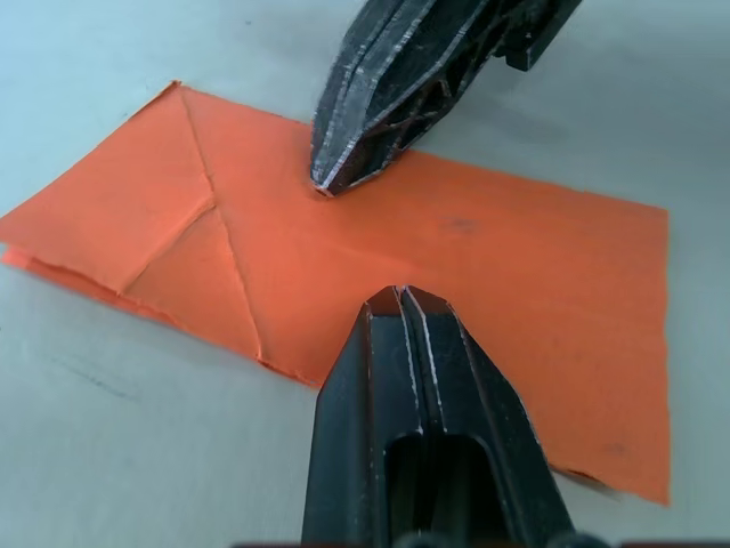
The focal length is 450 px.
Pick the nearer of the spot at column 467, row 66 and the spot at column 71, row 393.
The spot at column 71, row 393

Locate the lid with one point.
No lid in view, so I can't say.

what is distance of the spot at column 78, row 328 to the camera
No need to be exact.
About 10 cm

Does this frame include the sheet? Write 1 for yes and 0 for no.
1

